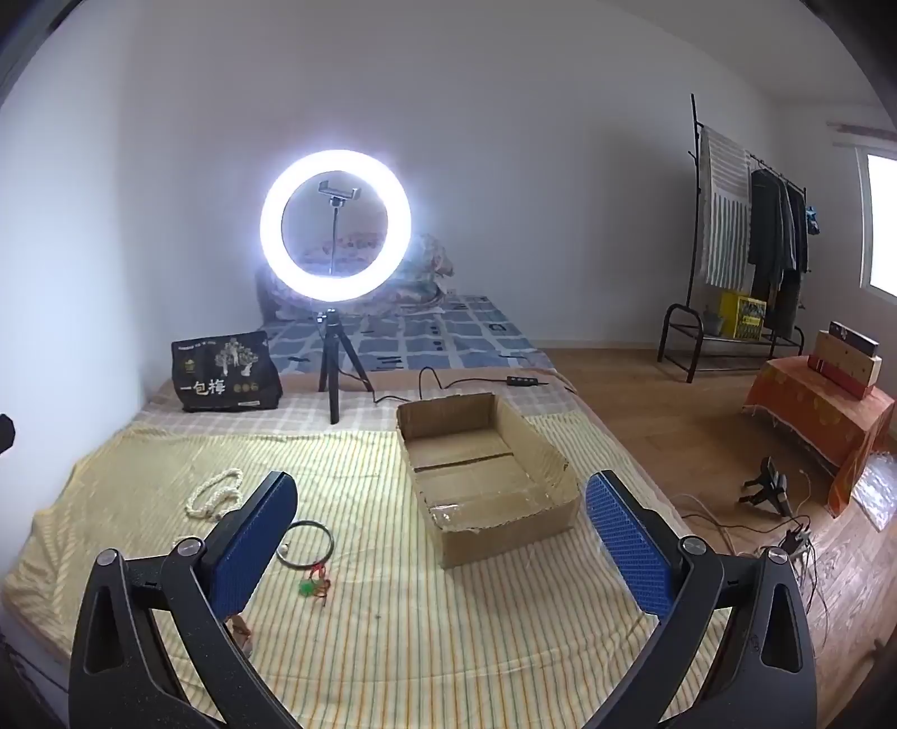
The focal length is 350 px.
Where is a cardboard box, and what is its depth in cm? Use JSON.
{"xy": [493, 487], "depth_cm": 43.3}
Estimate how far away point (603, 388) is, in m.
1.485
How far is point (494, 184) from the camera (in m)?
1.562
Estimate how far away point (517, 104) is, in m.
1.365
